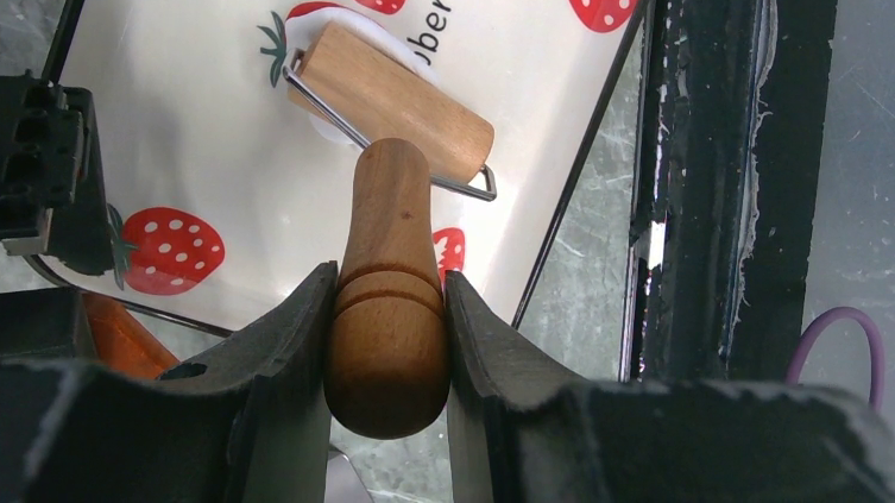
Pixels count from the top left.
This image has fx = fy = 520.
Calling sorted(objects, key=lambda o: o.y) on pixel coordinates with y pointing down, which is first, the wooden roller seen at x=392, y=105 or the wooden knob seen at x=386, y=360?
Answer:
The wooden roller.
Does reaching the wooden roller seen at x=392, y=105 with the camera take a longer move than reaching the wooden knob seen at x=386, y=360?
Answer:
Yes.
